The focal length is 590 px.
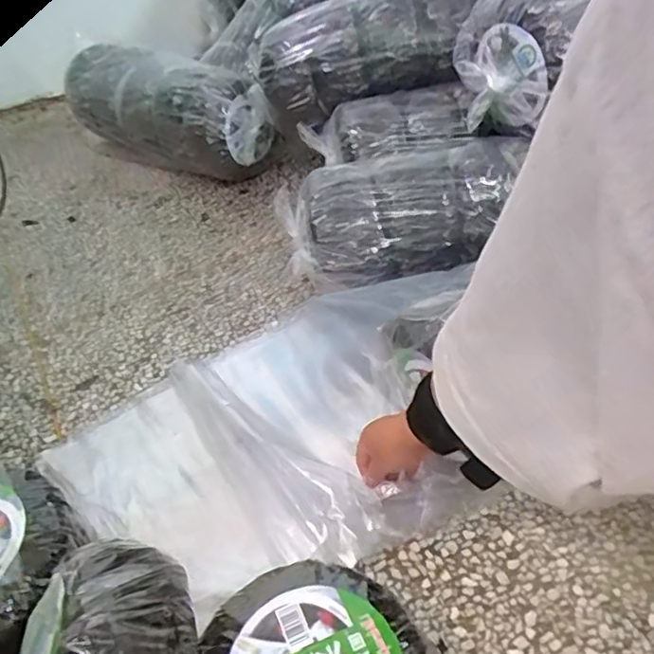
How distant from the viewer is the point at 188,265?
1001 millimetres

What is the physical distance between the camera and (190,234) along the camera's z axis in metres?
1.079

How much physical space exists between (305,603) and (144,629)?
13.2cm

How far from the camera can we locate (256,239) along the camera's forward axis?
105.0 centimetres

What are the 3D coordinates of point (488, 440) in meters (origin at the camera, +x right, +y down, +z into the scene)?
(0.097, 0.068, 0.352)

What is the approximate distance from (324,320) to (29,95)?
44.98 inches

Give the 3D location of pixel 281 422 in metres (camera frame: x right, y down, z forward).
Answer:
(-0.059, 0.122, 0.753)

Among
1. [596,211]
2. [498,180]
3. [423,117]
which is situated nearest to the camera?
[596,211]

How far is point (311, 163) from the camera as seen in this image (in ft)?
4.119

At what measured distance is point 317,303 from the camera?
35.90 inches

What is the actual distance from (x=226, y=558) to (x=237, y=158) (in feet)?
2.475

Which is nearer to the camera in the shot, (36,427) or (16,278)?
(36,427)

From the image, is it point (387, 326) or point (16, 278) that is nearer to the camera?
point (387, 326)

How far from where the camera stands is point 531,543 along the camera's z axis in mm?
610

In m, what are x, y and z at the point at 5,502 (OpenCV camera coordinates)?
(-0.306, 0.167, 0.559)

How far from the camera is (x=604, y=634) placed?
1.770ft

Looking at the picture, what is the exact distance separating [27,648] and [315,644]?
228mm

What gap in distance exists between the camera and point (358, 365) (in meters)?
0.827

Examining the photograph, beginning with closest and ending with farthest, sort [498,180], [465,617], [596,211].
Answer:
[596,211]
[465,617]
[498,180]

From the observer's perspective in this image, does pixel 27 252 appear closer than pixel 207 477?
No

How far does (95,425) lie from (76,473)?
0.080 metres

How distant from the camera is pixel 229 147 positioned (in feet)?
3.563

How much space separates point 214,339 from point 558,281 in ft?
2.213
